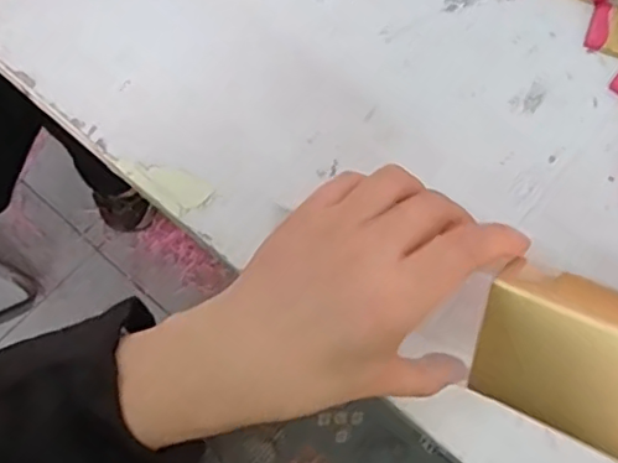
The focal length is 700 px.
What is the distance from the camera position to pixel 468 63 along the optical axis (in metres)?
0.449

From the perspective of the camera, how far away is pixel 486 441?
1.202 ft

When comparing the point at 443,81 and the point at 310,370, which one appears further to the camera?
the point at 443,81

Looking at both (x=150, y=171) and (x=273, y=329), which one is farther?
(x=150, y=171)

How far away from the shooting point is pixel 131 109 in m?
0.448

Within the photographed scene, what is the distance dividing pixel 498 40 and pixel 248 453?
0.325 metres

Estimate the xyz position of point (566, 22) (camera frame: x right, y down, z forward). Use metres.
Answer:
(0.176, -0.143, 0.458)

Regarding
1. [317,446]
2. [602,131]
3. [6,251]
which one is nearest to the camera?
[602,131]

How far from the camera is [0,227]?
126.3cm

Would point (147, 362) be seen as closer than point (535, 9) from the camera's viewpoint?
Yes

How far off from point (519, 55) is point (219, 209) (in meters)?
0.221

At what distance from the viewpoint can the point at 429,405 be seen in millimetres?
367

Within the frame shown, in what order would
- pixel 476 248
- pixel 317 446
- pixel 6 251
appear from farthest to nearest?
pixel 6 251
pixel 317 446
pixel 476 248

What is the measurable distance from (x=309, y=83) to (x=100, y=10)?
0.148 meters

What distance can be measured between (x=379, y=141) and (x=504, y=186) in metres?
0.082

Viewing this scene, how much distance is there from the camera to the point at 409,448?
47.3 cm

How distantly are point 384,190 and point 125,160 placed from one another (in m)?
0.200

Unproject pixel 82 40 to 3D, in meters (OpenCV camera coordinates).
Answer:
(-0.145, -0.124, 0.464)

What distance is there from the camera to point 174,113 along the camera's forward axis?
0.446 m

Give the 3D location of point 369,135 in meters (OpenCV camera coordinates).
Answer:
(0.039, -0.060, 0.433)

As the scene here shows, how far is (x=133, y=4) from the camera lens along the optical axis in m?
0.477

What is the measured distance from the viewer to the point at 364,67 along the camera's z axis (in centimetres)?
45.0

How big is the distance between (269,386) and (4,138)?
0.570 m
